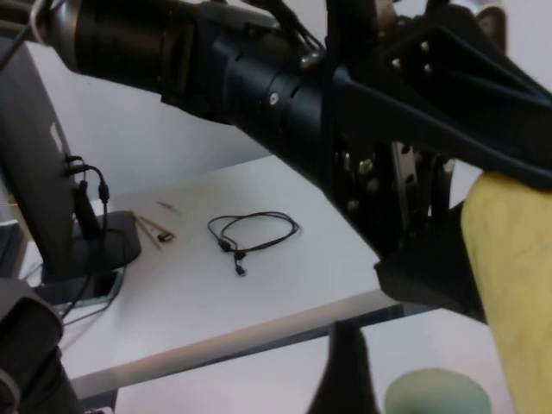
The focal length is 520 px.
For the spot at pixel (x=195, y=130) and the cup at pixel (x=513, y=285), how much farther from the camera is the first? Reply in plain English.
1091 millimetres.

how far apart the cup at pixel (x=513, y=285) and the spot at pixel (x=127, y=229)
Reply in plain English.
That's roughly 920 millimetres.

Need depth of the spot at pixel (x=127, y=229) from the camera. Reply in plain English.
Close to 991 millimetres.

